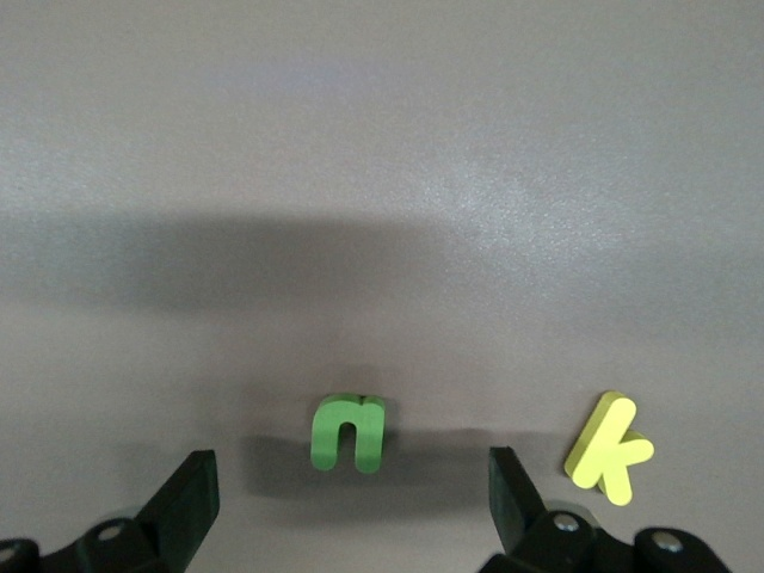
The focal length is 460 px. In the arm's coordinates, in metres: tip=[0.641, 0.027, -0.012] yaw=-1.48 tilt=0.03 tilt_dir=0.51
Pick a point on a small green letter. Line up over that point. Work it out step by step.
Small green letter: pixel (340, 408)
Where the gripper would land: (353, 456)
Gap right in the picture ≈ -0.003 m
Gap up in the picture ≈ 0.021 m
Picture right, in the arm's axes = (cos(yaw), sin(yaw)) = (cos(-1.48), sin(-1.48)) = (0.091, -0.996)
Picture up, in the arm's axes = (-sin(yaw), cos(yaw)) = (0.996, 0.091)
Move = gap right × picture right + gap up × picture up = -0.003 × (0.091, -0.996) + 0.021 × (0.996, 0.091) = (0.021, 0.005) m
New position = tip + move = (0.641, 0.027) + (0.021, 0.005) = (0.662, 0.032) m
Length of the move = √(0.021² + 0.005²) = 0.022 m
Lined up before the move (within 0.02 m)? 0.022 ≥ 0.02, so no
